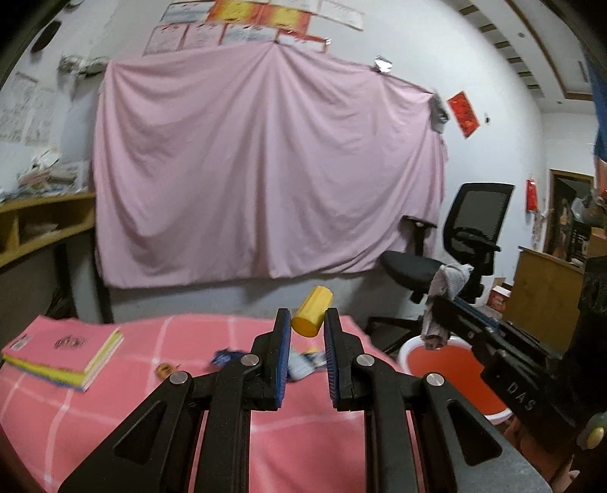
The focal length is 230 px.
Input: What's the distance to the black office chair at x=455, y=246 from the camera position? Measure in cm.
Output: 110.2 centimetres
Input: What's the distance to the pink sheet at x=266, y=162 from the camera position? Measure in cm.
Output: 90.8 centimetres
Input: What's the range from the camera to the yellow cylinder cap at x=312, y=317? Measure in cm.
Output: 11.5 centimetres
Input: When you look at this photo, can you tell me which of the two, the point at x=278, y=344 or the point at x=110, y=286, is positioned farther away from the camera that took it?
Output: the point at x=110, y=286
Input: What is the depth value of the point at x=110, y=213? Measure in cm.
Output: 73.5 centimetres
